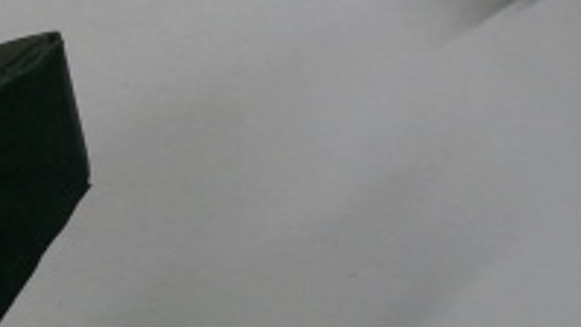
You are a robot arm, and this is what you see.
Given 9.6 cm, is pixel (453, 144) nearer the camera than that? no
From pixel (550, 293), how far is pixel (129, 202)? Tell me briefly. The vector from pixel (550, 293) to pixel (129, 202) has a length of 13.4 cm.
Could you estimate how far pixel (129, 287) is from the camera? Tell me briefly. The range from the camera to pixel (129, 287) is 19.5 cm.
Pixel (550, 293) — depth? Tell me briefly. The camera sees pixel (550, 293) at a depth of 19.0 cm.
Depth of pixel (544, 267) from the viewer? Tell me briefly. Measured from the camera, pixel (544, 267) is 19.4 cm away.
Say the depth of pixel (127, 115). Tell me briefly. Pixel (127, 115) lies at roughly 22.6 cm from the camera.
